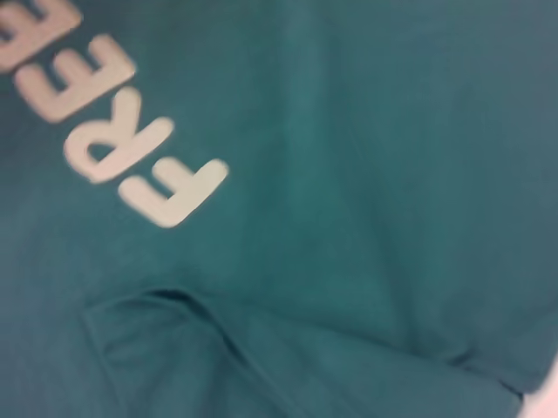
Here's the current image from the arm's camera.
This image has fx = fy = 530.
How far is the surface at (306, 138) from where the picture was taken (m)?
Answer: about 0.290 metres
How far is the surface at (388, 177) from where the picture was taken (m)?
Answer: about 0.292 metres
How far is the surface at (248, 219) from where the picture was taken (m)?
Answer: about 0.265 metres
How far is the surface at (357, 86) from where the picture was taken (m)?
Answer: about 0.311 metres
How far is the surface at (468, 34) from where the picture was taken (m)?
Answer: about 0.345 metres
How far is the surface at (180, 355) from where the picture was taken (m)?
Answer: about 0.234 metres
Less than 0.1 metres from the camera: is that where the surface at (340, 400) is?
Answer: no
